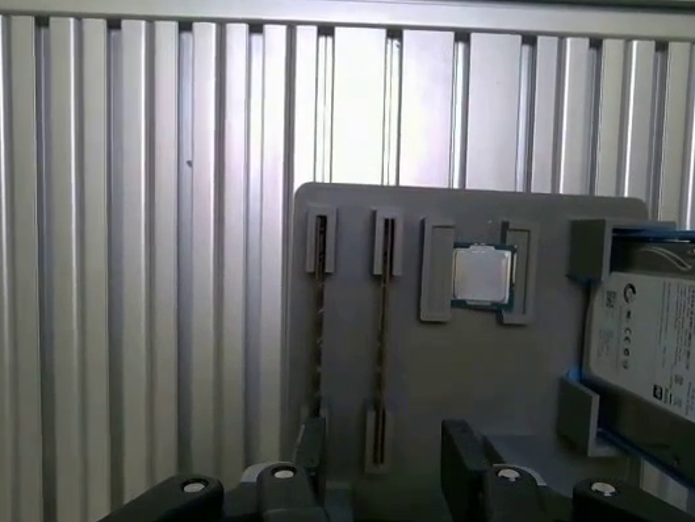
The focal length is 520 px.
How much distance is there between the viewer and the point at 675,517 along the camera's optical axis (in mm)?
95

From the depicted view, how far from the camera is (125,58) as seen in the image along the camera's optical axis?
293 mm

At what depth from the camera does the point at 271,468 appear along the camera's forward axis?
0.363ft

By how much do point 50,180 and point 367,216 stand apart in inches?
7.25

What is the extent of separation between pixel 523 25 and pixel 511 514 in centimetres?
28.6

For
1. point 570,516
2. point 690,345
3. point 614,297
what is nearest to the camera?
point 570,516

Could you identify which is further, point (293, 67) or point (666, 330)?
point (293, 67)

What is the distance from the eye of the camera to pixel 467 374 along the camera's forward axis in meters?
0.30

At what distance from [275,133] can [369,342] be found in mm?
131

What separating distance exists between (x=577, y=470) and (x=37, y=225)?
34.8 centimetres

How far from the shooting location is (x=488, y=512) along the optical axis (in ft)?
0.31

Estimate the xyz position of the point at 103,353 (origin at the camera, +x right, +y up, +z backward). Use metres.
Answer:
(-0.143, -0.054, -0.301)

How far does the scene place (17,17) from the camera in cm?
29.1

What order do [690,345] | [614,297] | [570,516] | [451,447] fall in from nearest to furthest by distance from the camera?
1. [570,516]
2. [451,447]
3. [690,345]
4. [614,297]

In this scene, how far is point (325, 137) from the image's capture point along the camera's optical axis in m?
0.30

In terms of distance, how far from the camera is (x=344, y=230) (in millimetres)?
293

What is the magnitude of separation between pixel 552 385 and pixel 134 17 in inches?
12.60

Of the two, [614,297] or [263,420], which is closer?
[614,297]

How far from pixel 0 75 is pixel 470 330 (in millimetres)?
304

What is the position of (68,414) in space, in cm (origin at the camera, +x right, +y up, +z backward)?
(-16.5, -9.1, -30.3)

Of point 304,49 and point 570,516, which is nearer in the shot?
point 570,516

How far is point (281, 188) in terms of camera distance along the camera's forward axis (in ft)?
0.98

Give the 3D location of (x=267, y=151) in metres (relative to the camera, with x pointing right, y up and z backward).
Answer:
(-0.046, 0.062, -0.299)
